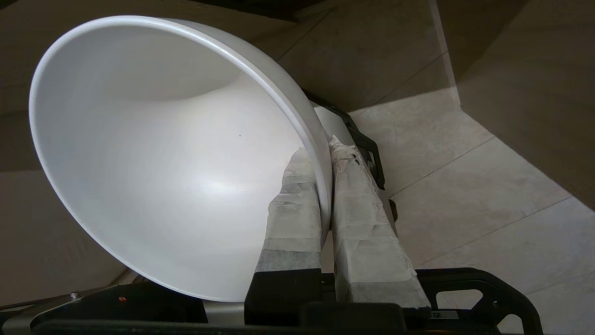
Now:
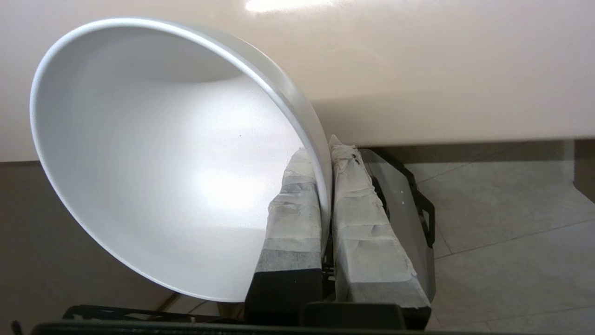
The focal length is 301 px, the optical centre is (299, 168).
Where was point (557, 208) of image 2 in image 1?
[456, 136]
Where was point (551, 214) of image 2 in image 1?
[452, 144]
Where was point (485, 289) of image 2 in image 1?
[414, 232]
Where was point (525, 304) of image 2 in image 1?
[452, 238]
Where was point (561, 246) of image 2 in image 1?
[468, 173]
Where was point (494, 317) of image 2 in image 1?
[428, 257]
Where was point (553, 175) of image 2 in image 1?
[445, 103]
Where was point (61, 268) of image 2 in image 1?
out of view
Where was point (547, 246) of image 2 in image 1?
[457, 176]
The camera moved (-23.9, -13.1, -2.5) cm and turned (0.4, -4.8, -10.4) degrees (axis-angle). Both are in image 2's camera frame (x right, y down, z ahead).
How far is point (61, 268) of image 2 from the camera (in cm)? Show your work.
Match in image 1: out of view, so can't triangulate
Estimated depth ≈ 75.7 cm
